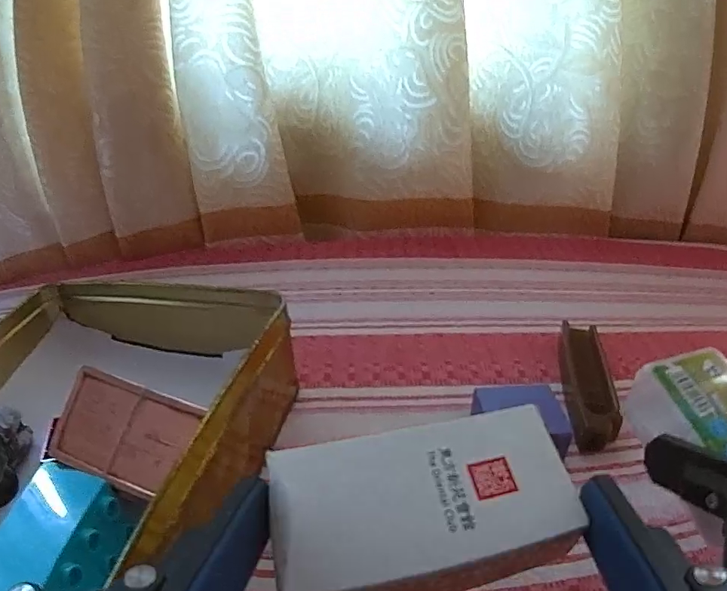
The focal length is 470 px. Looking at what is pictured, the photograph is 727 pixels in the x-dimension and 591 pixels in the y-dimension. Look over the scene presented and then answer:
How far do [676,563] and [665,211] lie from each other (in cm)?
48.2

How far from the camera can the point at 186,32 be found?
311mm

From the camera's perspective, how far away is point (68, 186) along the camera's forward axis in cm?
37.6

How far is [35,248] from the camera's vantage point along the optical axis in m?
0.408

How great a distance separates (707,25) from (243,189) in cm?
48.4

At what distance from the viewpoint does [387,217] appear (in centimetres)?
43.0

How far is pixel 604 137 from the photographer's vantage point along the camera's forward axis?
381 millimetres

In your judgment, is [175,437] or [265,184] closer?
[175,437]

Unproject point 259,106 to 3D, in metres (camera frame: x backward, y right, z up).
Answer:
(-0.358, -0.090, 0.159)

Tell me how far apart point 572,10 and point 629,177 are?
188 mm

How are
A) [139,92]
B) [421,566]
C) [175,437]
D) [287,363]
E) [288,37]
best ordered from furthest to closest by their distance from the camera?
1. [288,37]
2. [139,92]
3. [287,363]
4. [175,437]
5. [421,566]

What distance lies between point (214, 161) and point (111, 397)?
0.880ft

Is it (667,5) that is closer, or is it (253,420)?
(253,420)

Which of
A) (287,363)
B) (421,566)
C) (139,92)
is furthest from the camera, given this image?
(139,92)

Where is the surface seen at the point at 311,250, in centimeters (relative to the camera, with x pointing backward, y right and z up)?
(-41.8, -4.8, 4.1)

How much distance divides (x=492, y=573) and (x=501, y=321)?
222 millimetres

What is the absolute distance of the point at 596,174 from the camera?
40.4 centimetres

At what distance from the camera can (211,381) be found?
243mm

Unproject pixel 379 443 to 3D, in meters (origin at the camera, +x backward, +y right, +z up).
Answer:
(-0.116, 0.004, -0.038)

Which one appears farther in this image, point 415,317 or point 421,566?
point 415,317

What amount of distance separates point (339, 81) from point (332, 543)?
0.377 meters

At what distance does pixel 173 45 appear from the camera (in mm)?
320

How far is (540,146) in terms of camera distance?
0.394 metres
